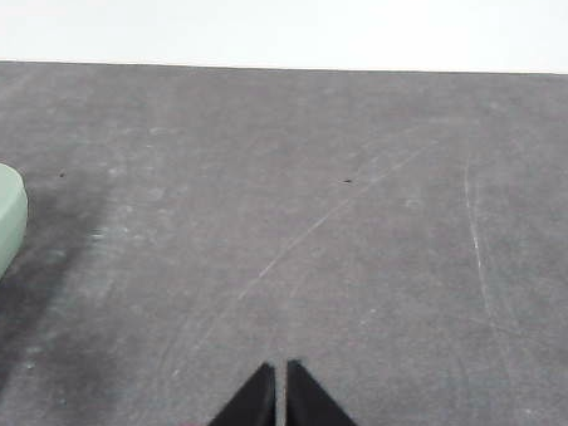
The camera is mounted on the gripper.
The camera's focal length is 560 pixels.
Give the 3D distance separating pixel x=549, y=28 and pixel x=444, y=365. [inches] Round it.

22 inches

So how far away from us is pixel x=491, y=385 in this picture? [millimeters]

278 millimeters

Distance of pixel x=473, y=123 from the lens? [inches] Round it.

23 inches

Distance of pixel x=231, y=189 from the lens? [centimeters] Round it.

44 centimeters

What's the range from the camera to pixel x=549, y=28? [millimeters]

693 millimeters

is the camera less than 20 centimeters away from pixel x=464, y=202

no

